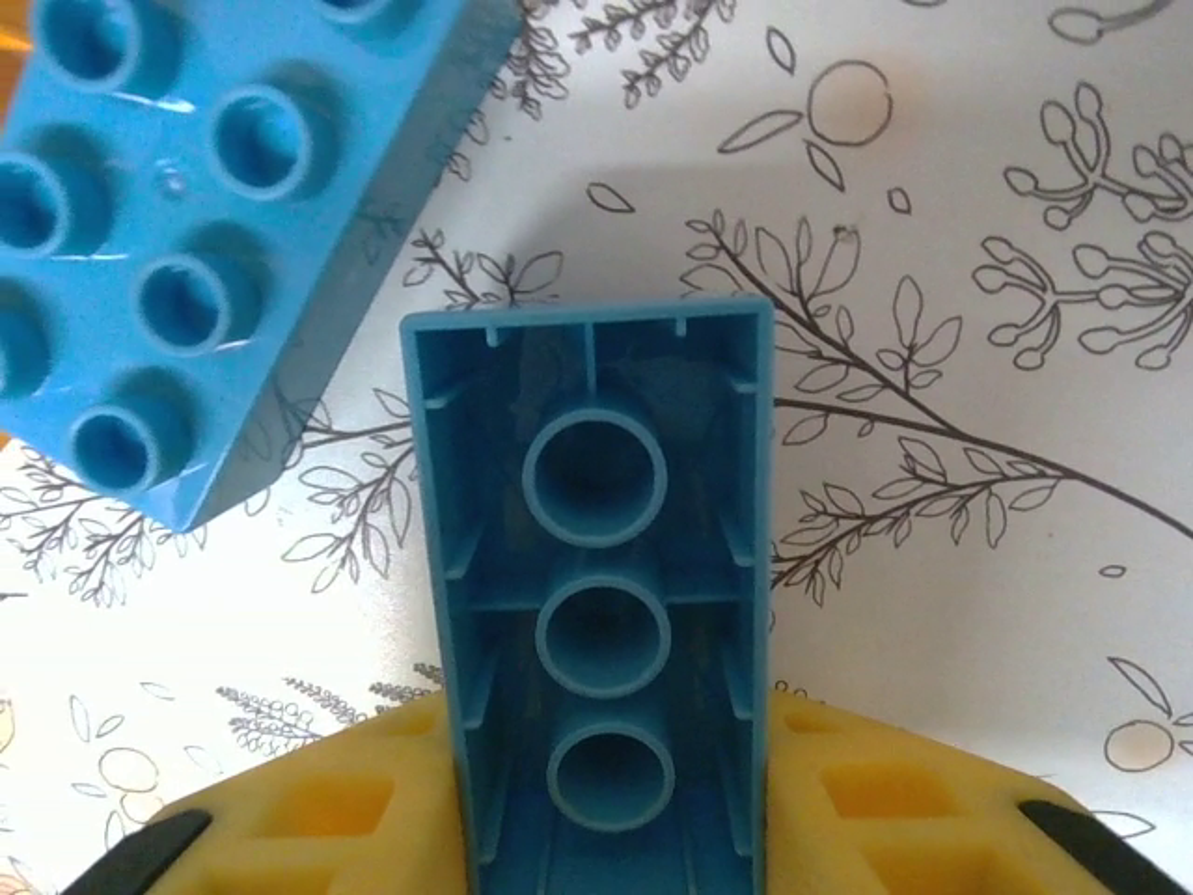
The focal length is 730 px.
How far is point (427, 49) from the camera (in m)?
0.063
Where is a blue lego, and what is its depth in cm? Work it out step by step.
Position in the image: (593, 562)
Opposite edges: (433, 596), (768, 596)
Size in pixels = 768 - 433 = 335 px
Real size ~ 3.2 cm
Depth = focal length * real size / size in pixels = 730 * 3.2 / 335 = 7.0 cm
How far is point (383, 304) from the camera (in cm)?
8.7
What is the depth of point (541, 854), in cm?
8.1
